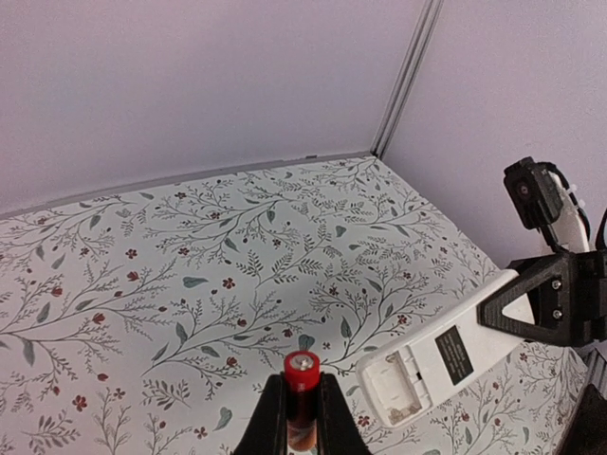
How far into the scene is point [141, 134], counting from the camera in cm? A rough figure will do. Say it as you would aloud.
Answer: forty-eight centimetres
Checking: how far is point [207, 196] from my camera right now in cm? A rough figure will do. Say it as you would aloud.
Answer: fifty-three centimetres
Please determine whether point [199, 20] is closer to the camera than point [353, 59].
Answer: yes
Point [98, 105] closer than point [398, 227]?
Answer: yes
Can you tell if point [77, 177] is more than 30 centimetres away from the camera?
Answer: yes
